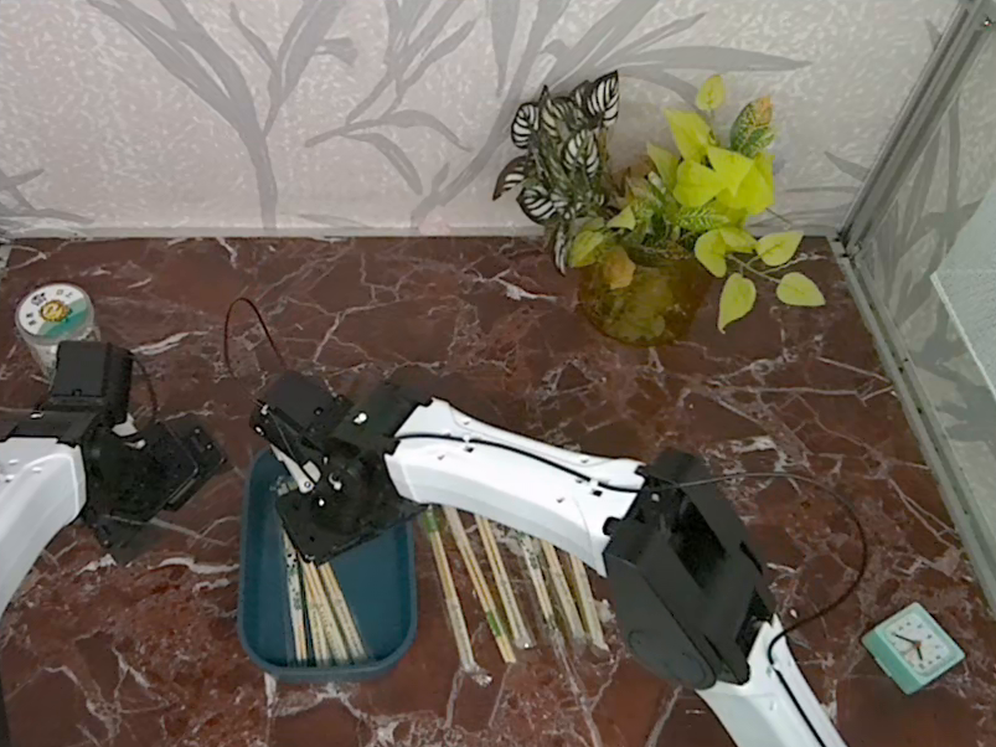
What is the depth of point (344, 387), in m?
1.074
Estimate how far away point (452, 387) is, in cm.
108.2
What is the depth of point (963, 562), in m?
0.938
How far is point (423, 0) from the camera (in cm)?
101.5
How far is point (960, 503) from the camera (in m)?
1.030
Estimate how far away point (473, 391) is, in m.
1.078
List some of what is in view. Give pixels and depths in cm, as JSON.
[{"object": "potted green plant", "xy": [639, 237], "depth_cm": 98.1}, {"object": "small teal alarm clock", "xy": [909, 643], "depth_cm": 86.0}]
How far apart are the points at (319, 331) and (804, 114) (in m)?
0.661
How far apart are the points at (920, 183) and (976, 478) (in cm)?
36.6
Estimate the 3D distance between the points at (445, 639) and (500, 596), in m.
0.069
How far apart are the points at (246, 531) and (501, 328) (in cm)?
42.5
